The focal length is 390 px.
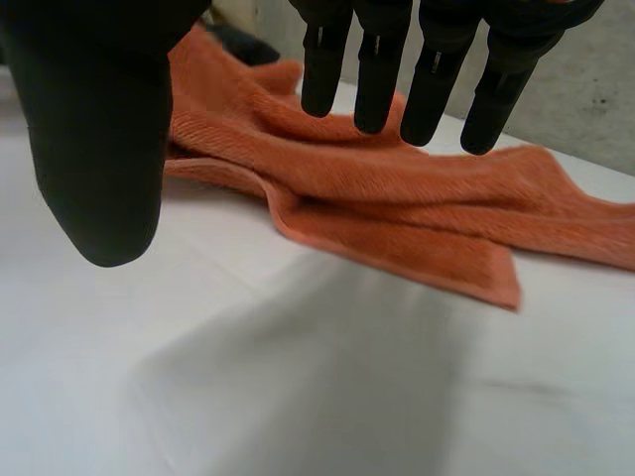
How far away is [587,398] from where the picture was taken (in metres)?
0.169

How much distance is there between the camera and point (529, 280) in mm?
238

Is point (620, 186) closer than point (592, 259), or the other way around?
point (592, 259)

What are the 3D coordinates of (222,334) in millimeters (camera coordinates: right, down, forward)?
(-40, 44, 171)

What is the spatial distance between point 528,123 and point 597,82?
0.303ft

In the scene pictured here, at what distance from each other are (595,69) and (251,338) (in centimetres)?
58.1

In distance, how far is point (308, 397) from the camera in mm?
150

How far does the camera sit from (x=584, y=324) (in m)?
0.211

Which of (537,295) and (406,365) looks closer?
(406,365)

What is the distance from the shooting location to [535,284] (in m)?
0.236

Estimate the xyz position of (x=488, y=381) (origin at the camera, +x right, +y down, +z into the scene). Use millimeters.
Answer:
(75, 63, 167)

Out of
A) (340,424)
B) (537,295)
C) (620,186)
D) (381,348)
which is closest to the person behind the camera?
(340,424)

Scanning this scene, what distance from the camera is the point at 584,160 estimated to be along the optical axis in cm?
54.7

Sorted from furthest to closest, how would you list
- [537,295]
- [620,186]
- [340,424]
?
[620,186] → [537,295] → [340,424]

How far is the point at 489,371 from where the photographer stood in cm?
17.2

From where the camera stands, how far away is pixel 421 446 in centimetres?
13.9

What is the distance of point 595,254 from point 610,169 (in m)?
0.356

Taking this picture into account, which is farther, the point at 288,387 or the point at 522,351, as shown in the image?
the point at 522,351

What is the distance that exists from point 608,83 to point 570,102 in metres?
0.045

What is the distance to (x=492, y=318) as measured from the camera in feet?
0.662

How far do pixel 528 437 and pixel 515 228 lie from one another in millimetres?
159

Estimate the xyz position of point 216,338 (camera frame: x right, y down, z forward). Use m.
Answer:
(-0.042, 0.045, 0.169)
